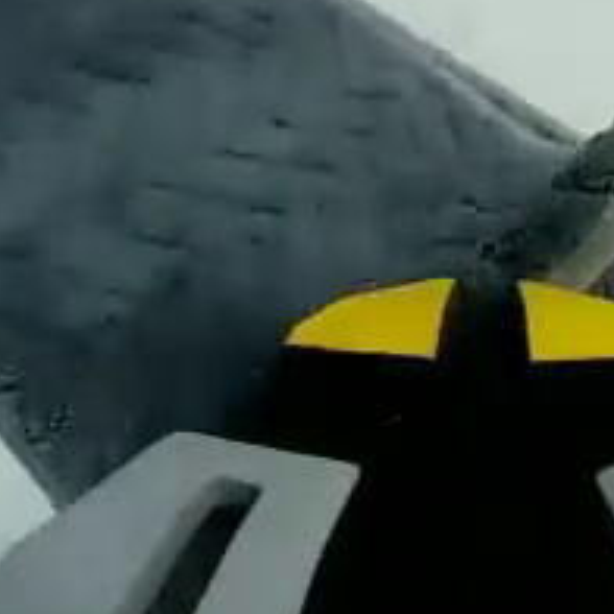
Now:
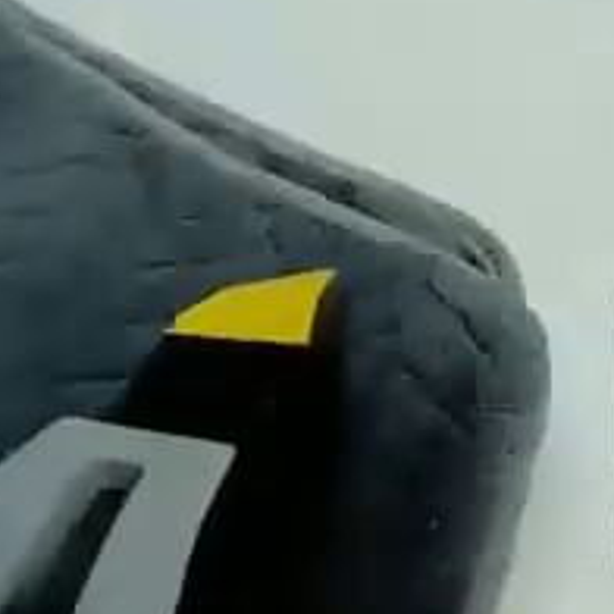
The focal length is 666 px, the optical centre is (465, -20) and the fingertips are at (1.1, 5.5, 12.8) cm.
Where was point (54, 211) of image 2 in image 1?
[361, 135]
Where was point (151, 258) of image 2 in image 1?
[466, 195]
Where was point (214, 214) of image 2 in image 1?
[520, 174]
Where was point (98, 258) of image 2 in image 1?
[413, 183]
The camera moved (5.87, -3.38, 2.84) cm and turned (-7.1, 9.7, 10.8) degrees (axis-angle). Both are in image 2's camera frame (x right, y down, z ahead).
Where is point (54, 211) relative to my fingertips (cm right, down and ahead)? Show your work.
In image 1: (361, 135)
Lens distortion: too large to triangulate
Estimated depth ≈ 14.7 cm
Right of the camera ≈ -11.1 cm
Down from the camera ≈ 6.2 cm
Offset = (right, down, depth) - fingertips = (-11.1, 6.2, 14.7) - (1.1, 5.5, 12.8) = (-12.2, 0.7, 1.9) cm
Between the fingers? no
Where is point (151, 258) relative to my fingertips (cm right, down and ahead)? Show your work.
In image 1: (466, 195)
Lens distortion: too large to triangulate
Estimated depth ≈ 14.7 cm
Right of the camera ≈ -8.1 cm
Down from the camera ≈ 7.2 cm
Offset = (right, down, depth) - fingertips = (-8.1, 7.2, 14.7) - (1.1, 5.5, 12.8) = (-9.2, 1.7, 1.9) cm
Between the fingers? no
